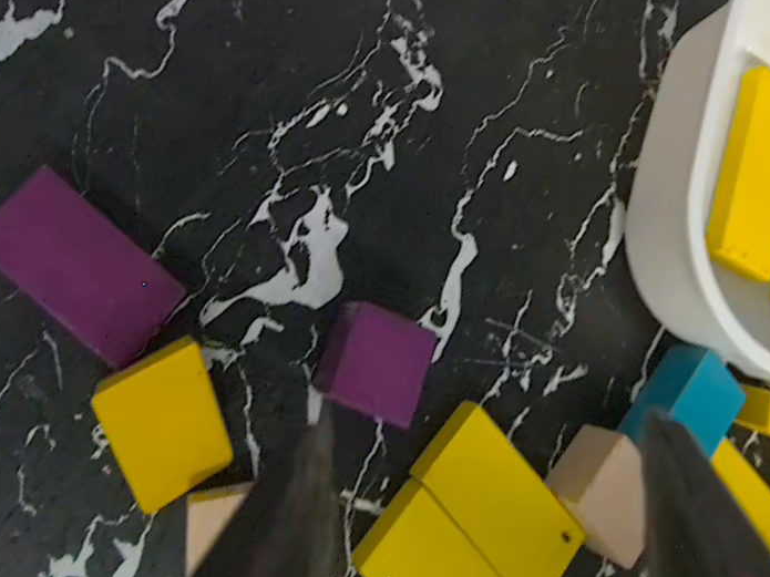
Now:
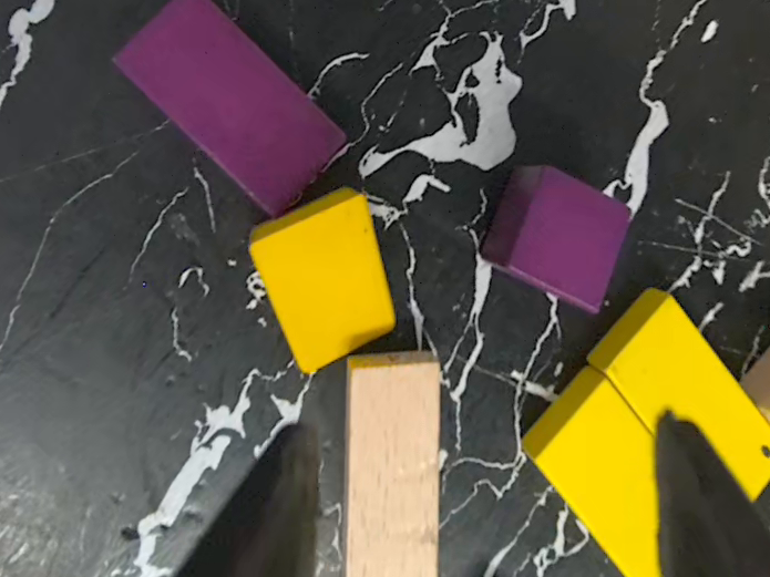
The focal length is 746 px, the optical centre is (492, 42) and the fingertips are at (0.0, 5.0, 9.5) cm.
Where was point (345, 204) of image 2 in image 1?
[184, 351]
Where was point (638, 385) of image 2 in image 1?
[452, 491]
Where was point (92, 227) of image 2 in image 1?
out of view
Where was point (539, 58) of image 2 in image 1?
[362, 205]
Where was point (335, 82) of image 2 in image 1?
[177, 241]
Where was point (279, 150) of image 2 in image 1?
[124, 307]
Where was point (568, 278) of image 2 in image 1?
[383, 401]
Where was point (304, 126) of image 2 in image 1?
[147, 284]
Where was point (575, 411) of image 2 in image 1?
[395, 521]
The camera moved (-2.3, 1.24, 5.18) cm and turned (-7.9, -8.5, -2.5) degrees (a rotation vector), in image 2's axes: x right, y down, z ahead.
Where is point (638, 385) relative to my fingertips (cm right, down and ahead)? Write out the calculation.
Same point in image 1: (452, 491)
Lens distortion: small
With the camera's turn undone = (452, 491) rotated by (7.9, 8.5, 2.5) degrees = (546, 362)
Parallax in x = 546 - 638 = -92 px
Pixels from centre = 546 - 492 = 54 px
Depth = (focal length · move right - pixels from centre · move ahead) / parallax = (746 · (-2.3) - 54 · 5.18) / (-92) = (-1715.8 - 279.72) / (-92) = -1995.52 / (-92) = 21.7 cm
Right of the camera ≈ 4.3 cm
Down from the camera ≈ 9.4 cm
Offset = (right, down, depth) - fingertips = (4.3, 9.4, 21.7) - (0.0, 5.0, 9.5) = (4.3, 4.4, 12.2) cm
If I closed now, would that point be between the fingertips? no
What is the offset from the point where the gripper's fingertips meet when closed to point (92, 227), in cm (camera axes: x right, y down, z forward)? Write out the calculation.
Same point in image 1: out of view, so can't triangulate
Estimated depth ≈ 20.0 cm
Right of the camera ≈ -10.7 cm
Down from the camera ≈ 4.7 cm
Offset = (right, down, depth) - fingertips = (-10.7, 4.7, 20.0) - (0.0, 5.0, 9.5) = (-10.7, -0.3, 10.5) cm
If I closed now, would that point be between the fingertips? no
